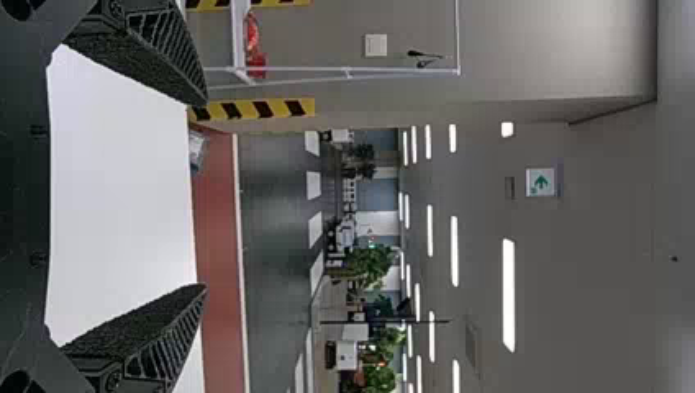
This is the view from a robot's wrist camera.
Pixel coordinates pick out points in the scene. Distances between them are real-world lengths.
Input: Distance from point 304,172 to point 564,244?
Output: 445.9 centimetres
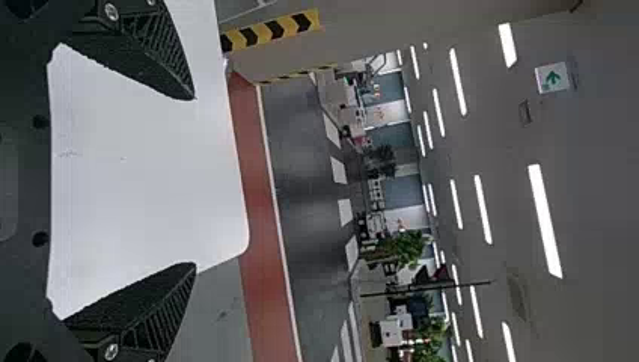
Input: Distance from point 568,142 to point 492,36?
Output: 202.7 centimetres
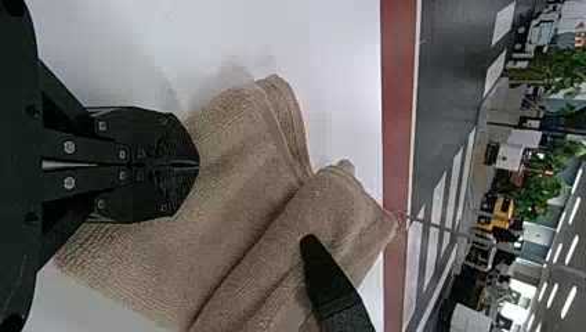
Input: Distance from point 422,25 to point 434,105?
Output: 85.5 centimetres
